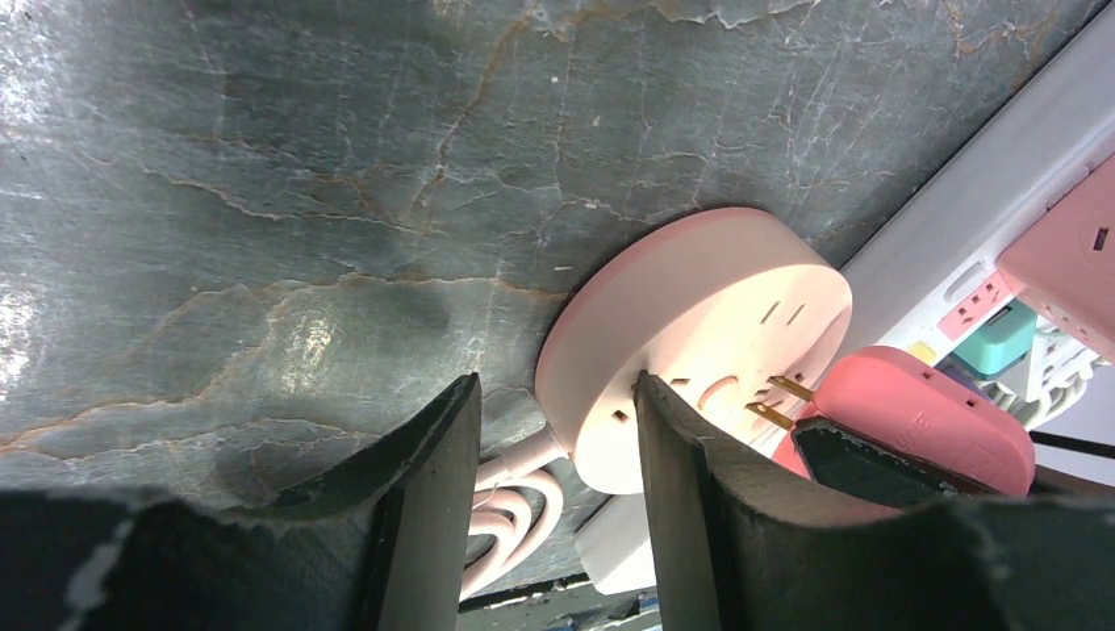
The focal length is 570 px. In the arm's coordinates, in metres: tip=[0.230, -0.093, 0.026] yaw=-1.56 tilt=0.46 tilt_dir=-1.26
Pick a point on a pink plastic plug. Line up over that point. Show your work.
Pink plastic plug: at (884, 395)
Where the gripper would land: (526, 335)
Error right in the image ~ 0.087 m
Error up in the image ~ -0.011 m
Image right, in the arm's axes = (cos(yaw), sin(yaw)) = (cos(-1.56), sin(-1.56)) = (0.011, -1.000)
Image up, in the arm's axes = (-sin(yaw), cos(yaw)) = (1.000, 0.011)
Move = error right * image right + error up * image up = 0.087 * (0.011, -1.000) + (-0.011) * (1.000, 0.011) = (-0.010, -0.087) m
Goal = tip + move = (0.230, -0.093) + (-0.010, -0.087) = (0.220, -0.180) m
Length of the move = sqrt((-0.010)**2 + (-0.087)**2) = 0.088 m
Lined up already (within 0.02 m)? 0.088 >= 0.02, so no
